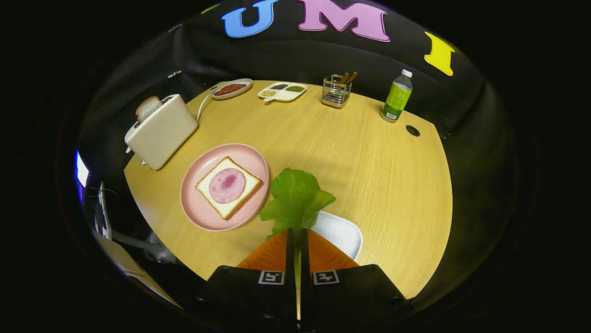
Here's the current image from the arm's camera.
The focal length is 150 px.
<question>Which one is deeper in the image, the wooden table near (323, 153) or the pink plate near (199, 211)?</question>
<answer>the wooden table</answer>
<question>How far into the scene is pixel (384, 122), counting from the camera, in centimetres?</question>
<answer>37.7cm</answer>
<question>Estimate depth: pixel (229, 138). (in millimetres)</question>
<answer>363mm</answer>
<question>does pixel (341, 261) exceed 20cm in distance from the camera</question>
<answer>no</answer>
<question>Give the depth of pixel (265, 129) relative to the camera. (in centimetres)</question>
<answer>37.5cm</answer>
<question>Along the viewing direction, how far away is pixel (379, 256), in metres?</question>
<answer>0.189m</answer>
